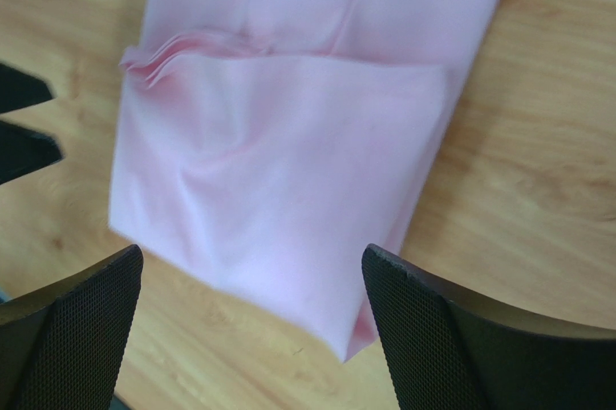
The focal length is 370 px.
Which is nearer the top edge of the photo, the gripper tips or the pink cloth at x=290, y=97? the pink cloth at x=290, y=97
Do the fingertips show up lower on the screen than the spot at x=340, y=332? no
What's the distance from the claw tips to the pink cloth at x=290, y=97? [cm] 12.1
